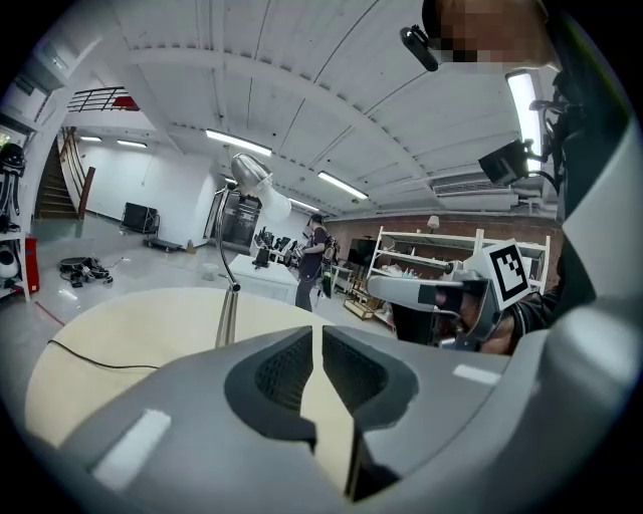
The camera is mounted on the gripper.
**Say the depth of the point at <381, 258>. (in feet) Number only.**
12.3

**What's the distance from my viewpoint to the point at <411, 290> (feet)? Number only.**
0.5

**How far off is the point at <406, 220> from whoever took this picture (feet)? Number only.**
11.6

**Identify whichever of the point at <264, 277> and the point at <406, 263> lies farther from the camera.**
point at <406, 263>

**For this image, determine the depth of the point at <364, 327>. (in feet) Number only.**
8.2

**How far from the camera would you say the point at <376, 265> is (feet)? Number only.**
12.4

